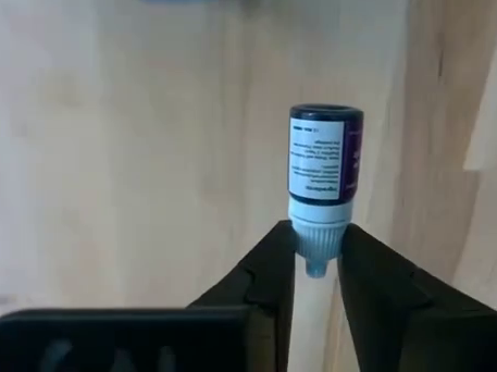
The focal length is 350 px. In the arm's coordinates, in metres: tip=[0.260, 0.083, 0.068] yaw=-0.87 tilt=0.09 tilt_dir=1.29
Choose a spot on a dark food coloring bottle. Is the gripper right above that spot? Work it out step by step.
Dark food coloring bottle: at (323, 166)
Where the gripper would land: (323, 240)
Gap right in the picture ≈ -0.001 m
Gap up in the picture ≈ 0.028 m
Picture right, in the arm's axes = (cos(yaw), sin(yaw)) = (cos(-0.87), sin(-0.87)) = (0.645, -0.764)
Picture up, in the arm's axes = (-sin(yaw), cos(yaw)) = (0.764, 0.645)
Move = gap right × picture right + gap up × picture up = -0.001 × (0.645, -0.764) + 0.028 × (0.764, 0.645) = (0.021, 0.019) m
Goal = tip + move = (0.260, 0.083) + (0.021, 0.019) = (0.281, 0.102) m
Length of the move = √(0.021² + 0.019²) = 0.028 m
Lined up (within 0.02 m)? 0.028 ≥ 0.02, so no
